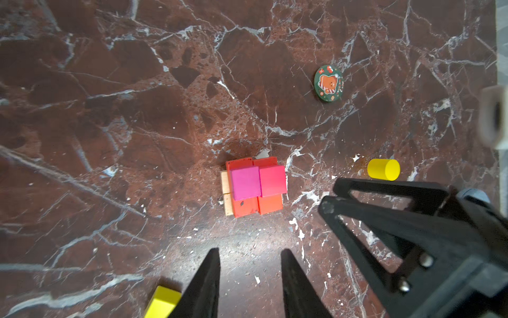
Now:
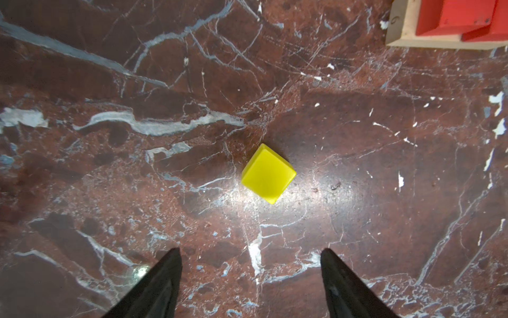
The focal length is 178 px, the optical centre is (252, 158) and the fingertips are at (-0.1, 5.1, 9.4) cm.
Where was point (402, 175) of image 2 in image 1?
[257, 276]
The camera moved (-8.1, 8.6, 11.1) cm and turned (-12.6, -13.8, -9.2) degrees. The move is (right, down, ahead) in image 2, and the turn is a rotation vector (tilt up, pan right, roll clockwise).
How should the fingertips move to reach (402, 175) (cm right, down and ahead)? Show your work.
Match in image 1: (257, 276)
Lens distortion: small
Corrected for the turn = (257, 276) rotated by (12.6, 13.8, 9.2) degrees = (283, 231)
Parallax in x = 283 − 402 = -119 px
Pixels from centre = 283 − 252 = 31 px
Depth = (focal length × move right − pixels from centre × move ahead) ÷ parallax = (178 × (-8.1) − 31 × 11.1) ÷ (-119) = (-1441.8 − 344.1) ÷ (-119) = -1785.9 ÷ (-119) = 15.0 cm
Right of the camera = (x − centre x) × depth ÷ focal length = (402 − 252) × 15.0 ÷ 178 = 12.6 cm
Down from the camera = (y − centre y) × depth ÷ focal length = (175 − 158) × 15.0 ÷ 178 = 1.4 cm
Offset = (right, down, depth) − fingertips = (12.6, 1.4, 15.0) − (-0.1, 5.1, 9.4) = (12.7, -3.7, 5.6) cm
Would closing now pinch that exact spot? no
